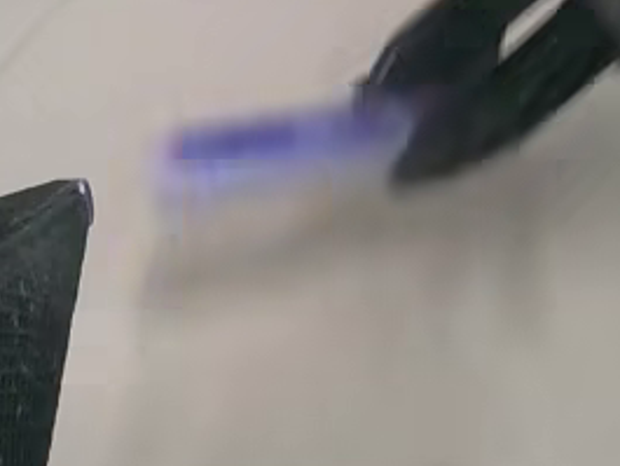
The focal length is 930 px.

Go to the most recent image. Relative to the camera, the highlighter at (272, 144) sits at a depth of 28 centimeters.
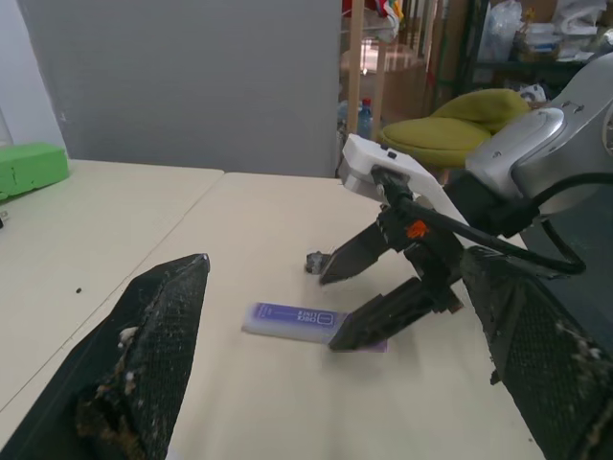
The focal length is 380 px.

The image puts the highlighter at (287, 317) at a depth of 31 centimeters.
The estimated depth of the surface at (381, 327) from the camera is 25 centimeters.
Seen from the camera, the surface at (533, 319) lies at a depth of 7 centimeters.
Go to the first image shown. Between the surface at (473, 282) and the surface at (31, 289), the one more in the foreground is the surface at (31, 289).
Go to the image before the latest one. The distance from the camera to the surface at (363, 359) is 29 centimeters.
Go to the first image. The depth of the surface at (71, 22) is 47 centimeters.
